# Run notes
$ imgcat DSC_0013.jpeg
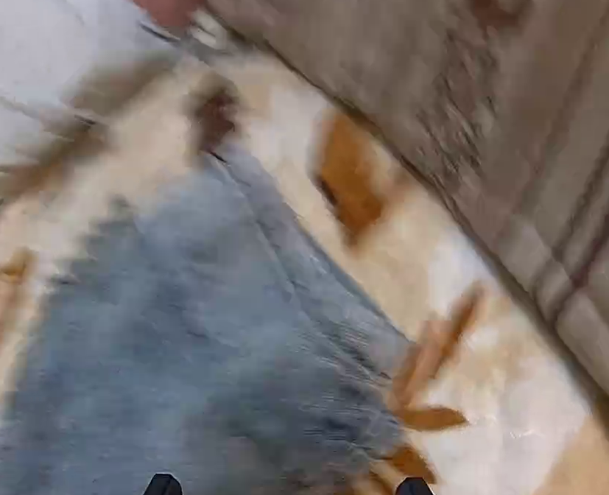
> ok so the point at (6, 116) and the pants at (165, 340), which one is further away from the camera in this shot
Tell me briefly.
The point at (6, 116), by depth.
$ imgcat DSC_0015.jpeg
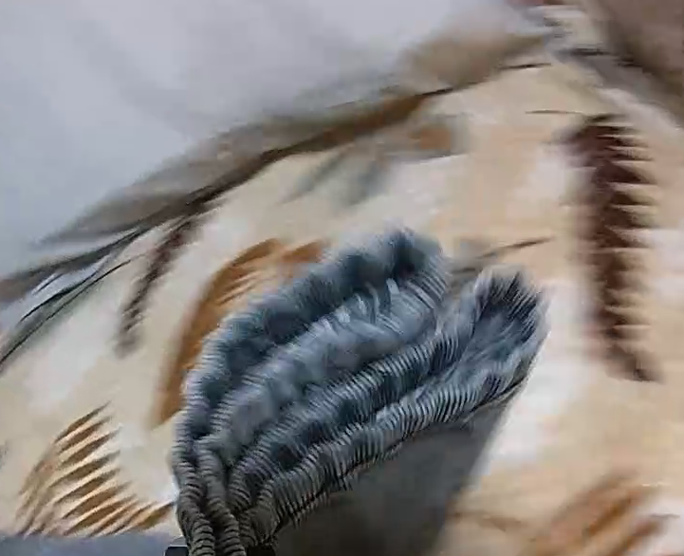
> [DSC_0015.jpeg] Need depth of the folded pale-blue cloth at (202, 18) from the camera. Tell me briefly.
Depth: 481 millimetres.
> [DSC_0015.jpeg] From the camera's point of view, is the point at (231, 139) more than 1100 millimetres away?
no
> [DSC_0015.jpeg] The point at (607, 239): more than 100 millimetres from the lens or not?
yes
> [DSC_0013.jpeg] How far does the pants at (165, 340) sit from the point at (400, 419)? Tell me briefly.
Close to 144 millimetres.
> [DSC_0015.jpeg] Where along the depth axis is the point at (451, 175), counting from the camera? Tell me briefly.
445 millimetres from the camera.
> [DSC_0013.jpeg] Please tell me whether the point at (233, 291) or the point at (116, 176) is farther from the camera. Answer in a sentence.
I'd go with the point at (116, 176).
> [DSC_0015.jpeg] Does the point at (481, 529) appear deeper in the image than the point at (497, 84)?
no
